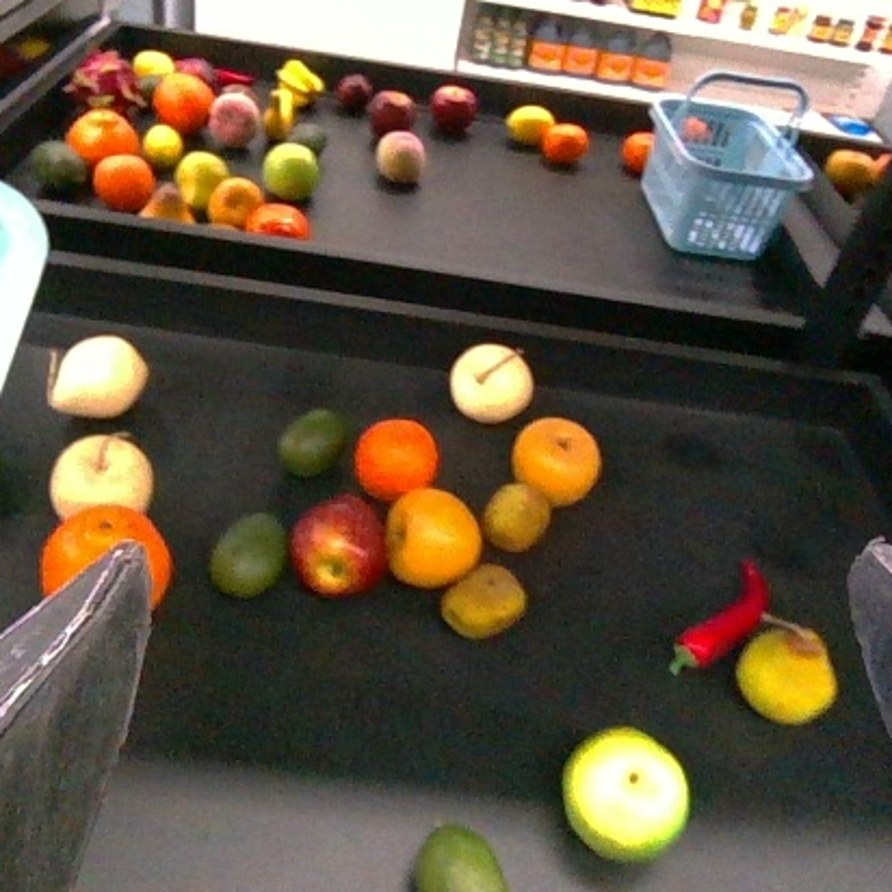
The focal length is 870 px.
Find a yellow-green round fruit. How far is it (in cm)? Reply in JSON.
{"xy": [626, 791], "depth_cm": 57.4}
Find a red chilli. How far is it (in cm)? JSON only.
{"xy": [724, 618], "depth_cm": 75.3}
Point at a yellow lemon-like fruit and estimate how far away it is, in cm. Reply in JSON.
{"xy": [786, 676], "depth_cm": 67.6}
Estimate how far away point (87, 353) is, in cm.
83.1
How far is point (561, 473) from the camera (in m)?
0.831
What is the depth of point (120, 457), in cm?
73.3
